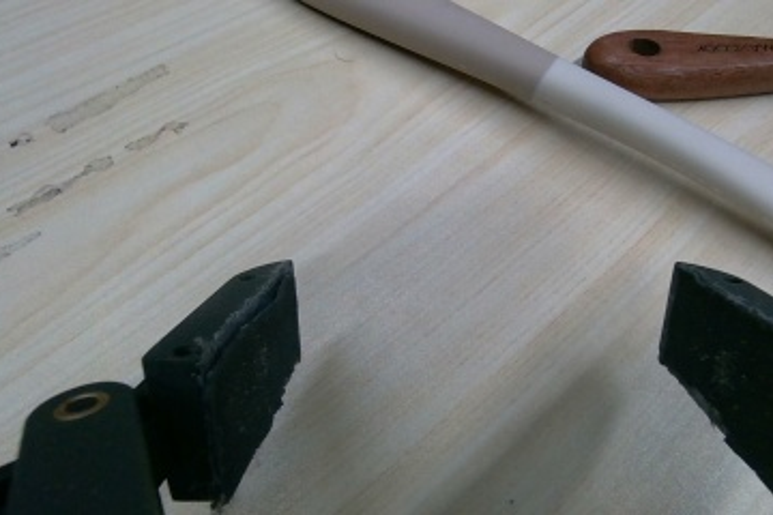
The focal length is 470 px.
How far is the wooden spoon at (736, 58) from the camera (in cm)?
14.6
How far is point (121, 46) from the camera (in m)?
0.157
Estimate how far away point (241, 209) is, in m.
0.130
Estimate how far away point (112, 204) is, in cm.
12.9
